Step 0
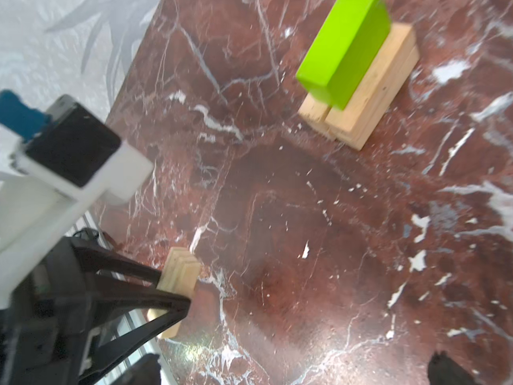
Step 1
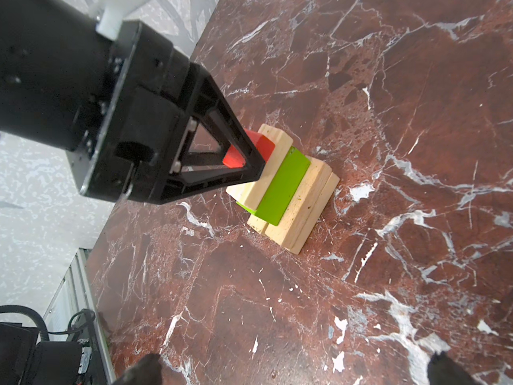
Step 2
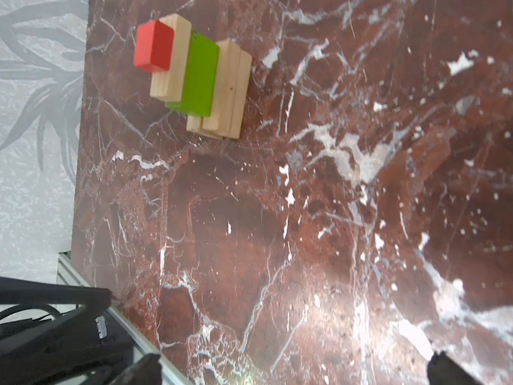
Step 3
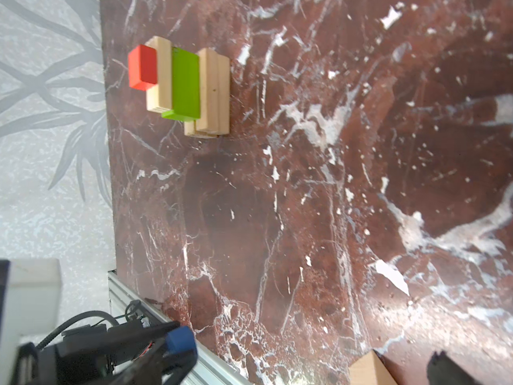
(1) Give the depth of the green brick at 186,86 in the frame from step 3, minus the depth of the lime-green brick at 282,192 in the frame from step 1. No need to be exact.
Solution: 2 inches
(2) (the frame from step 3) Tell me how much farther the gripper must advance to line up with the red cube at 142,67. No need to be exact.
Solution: 8 inches
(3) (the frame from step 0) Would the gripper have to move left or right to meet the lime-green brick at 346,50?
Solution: Right
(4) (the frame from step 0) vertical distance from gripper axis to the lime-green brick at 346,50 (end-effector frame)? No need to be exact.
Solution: Up 4 inches
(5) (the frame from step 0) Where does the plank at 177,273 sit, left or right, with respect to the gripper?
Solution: Left
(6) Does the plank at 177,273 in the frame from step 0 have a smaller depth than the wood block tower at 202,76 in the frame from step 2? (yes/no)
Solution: Yes
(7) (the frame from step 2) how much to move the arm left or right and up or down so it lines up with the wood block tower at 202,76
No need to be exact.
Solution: Left 3 inches, then up 3 inches
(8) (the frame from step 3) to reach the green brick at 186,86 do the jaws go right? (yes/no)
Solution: No
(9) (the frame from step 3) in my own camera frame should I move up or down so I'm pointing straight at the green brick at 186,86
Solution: Up
